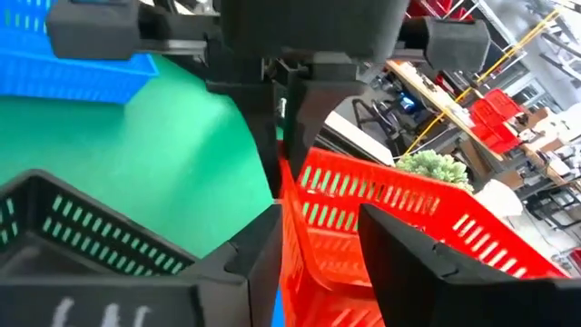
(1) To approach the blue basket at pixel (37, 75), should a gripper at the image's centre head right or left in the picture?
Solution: Left
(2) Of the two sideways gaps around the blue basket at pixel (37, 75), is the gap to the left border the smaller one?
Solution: Yes
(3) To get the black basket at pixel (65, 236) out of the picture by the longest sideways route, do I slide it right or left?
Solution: Right
